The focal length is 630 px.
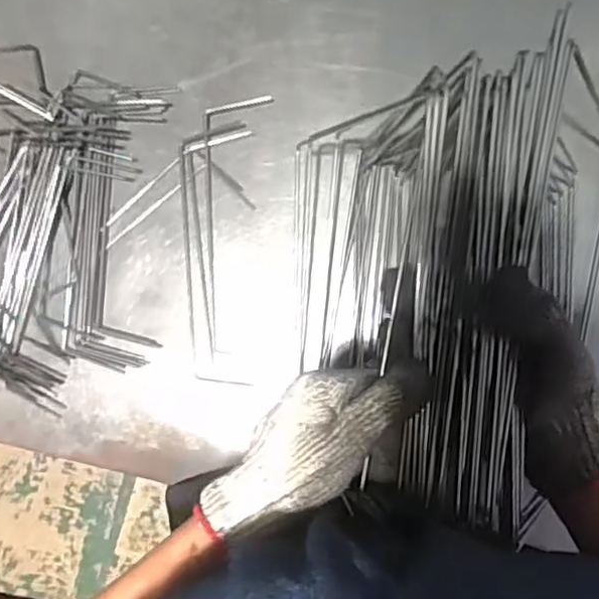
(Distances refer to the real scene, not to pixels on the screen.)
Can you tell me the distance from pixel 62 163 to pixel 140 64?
4.14 inches

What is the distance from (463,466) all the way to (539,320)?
0.293ft

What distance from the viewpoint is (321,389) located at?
344 millimetres

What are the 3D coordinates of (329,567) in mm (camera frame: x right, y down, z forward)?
(13, 113, 248)

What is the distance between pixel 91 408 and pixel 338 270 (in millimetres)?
250

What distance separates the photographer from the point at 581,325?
1.710ft

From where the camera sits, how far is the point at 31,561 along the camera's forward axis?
1.267 m

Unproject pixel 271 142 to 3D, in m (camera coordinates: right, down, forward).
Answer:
(-0.022, -0.122, 0.569)

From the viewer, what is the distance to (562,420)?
0.354 metres

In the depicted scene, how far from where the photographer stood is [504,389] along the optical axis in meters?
0.351

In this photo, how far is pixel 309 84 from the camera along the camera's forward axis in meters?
0.569

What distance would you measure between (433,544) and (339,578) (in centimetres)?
7.5

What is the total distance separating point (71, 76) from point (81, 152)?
0.066 meters

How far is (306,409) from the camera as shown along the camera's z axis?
33.6cm

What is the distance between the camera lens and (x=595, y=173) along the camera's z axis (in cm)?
53.6

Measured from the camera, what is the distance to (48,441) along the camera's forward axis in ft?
1.860

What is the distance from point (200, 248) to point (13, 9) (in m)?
0.250

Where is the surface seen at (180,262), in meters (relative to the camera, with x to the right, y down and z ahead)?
(-0.101, -0.025, 0.569)
